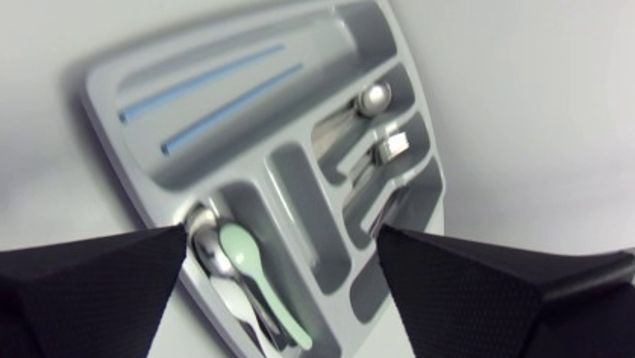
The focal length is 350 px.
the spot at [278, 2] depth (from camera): 315 millimetres.
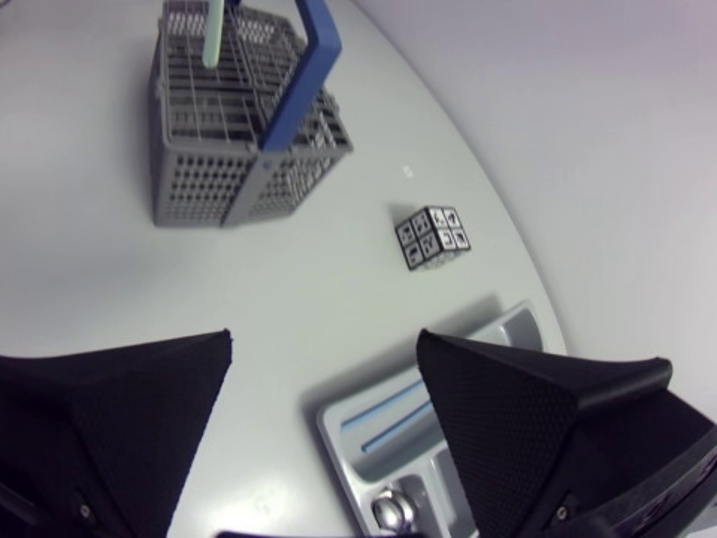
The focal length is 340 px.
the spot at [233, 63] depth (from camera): 231 millimetres.
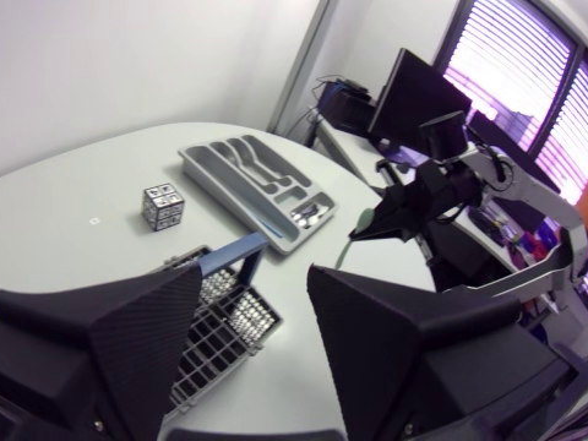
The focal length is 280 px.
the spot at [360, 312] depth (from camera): 68 millimetres.
